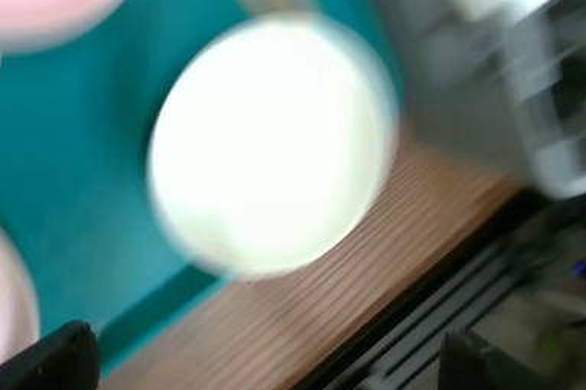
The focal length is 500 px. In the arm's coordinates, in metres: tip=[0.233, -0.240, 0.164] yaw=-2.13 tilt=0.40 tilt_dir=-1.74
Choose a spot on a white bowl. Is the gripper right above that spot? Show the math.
White bowl: at (274, 139)
Where the gripper would land: (158, 166)
Gap right in the image ≈ 0.059 m
Gap up in the image ≈ 0.003 m
Image right, in the arm's axes = (cos(yaw), sin(yaw)) = (cos(-2.13), sin(-2.13)) = (-0.531, -0.848)
Image up, in the arm's axes = (-sin(yaw), cos(yaw)) = (0.848, -0.531)
Move = gap right × image right + gap up × image up = 0.059 × (-0.531, -0.848) + 0.003 × (0.848, -0.531) = (-0.029, -0.052) m
Target = tip + move = (0.233, -0.240) + (-0.029, -0.052) = (0.204, -0.292) m
Length of the move = √((-0.029)² + (-0.052)²) = 0.060 m
Lined up (within 0.02 m)? 0.060 ≥ 0.02, so no
